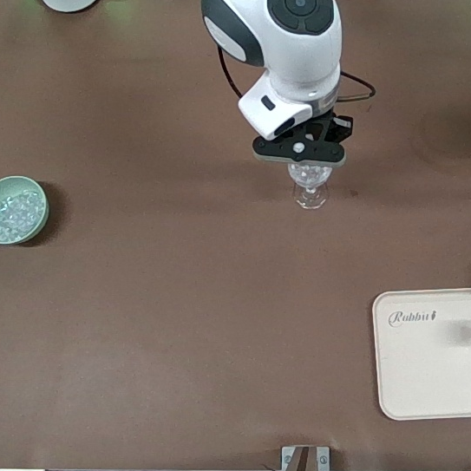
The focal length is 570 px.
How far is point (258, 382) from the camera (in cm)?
101.0
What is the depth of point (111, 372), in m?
1.024
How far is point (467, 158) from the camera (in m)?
1.151
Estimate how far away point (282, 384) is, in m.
1.011
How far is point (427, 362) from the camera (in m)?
1.014
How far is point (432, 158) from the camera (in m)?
1.151
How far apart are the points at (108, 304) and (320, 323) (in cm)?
39.5
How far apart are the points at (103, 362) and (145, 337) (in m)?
0.082
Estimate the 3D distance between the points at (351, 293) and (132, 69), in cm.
66.9
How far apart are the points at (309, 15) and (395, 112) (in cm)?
64.8
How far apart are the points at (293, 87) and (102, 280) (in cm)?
62.9
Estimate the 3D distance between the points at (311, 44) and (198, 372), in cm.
67.7
